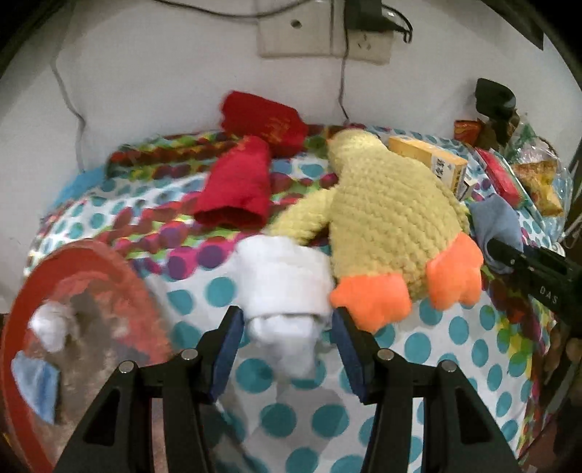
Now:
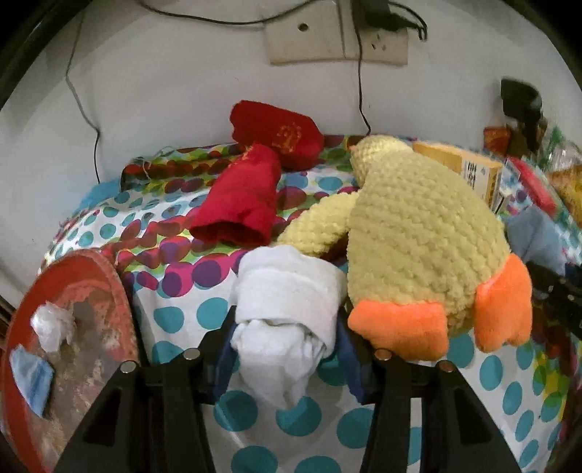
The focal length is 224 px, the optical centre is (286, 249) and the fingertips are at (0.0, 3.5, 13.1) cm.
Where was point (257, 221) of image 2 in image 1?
[257, 206]
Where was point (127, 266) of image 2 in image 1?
[128, 254]
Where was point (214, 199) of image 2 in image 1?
[216, 187]
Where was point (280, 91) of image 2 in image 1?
[269, 82]
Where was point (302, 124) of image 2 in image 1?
[289, 116]
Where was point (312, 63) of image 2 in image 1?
[301, 57]
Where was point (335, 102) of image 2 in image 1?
[319, 95]
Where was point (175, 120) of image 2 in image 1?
[163, 108]
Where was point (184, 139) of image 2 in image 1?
[170, 126]
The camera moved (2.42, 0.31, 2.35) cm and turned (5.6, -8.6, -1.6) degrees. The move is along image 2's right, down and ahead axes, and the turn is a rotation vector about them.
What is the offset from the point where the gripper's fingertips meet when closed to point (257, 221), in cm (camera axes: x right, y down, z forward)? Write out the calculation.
Match in image 1: (257, 206)
Lens distortion: small
Without the rotation = (257, 206) rotated by (-5.6, 8.6, 1.6) degrees = (292, 228)
Disparity in x = 292 - 257 = 35 px
Pixels from centre = 292 - 286 = 6 px
Depth = (focal length · move right - pixels from centre · move ahead) / disparity = (224 · 2.42 - 6 · 2.35) / 35 = (542.08 - 14.1) / 35 = 527.98 / 35 = 15.1 cm
Right of the camera = (x - centre x) · depth / focal length = (257 - 286) · 15.1 / 224 = -2.0 cm
Down from the camera = (y - centre y) · depth / focal length = (221 - 249) · 15.1 / 224 = -1.9 cm
From the fingertips = (right, down, depth) - fingertips = (-2.0, -1.9, 15.1) - (0.0, 3.5, 13.1) = (-2.0, -5.4, 2.0) cm
Between the fingers? no
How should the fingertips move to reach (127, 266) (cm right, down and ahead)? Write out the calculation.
Match in image 1: (128, 254)
Lens distortion: too large to triangulate
Depth ≈ 16.2 cm
Right of the camera ≈ -14.2 cm
Down from the camera ≈ 1.6 cm
From the fingertips = (right, down, depth) - fingertips = (-14.2, 1.6, 16.2) - (0.0, 3.5, 13.1) = (-14.2, -1.9, 3.1) cm
Between the fingers? no
